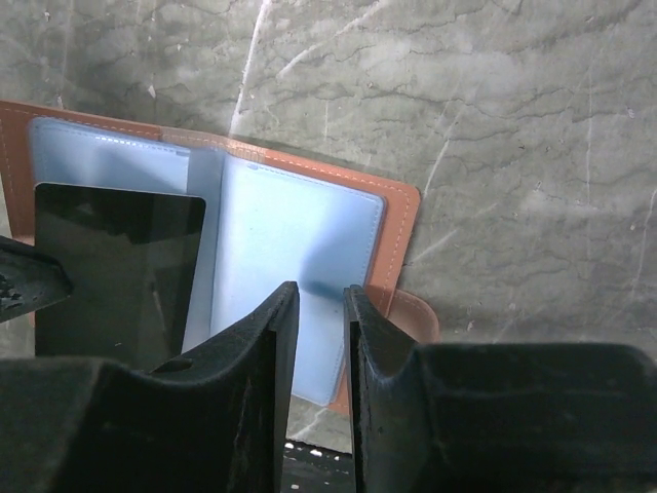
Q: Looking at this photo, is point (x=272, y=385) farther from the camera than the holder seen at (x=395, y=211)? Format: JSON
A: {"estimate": false}
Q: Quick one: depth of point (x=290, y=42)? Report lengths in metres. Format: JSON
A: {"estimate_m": 0.137}
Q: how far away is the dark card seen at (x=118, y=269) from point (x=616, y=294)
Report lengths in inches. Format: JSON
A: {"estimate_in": 7.0}
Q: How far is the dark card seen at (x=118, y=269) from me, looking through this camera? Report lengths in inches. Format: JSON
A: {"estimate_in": 5.9}
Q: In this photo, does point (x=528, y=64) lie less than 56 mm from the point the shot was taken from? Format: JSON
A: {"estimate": false}
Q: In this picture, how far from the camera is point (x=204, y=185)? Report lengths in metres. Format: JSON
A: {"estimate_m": 0.153}
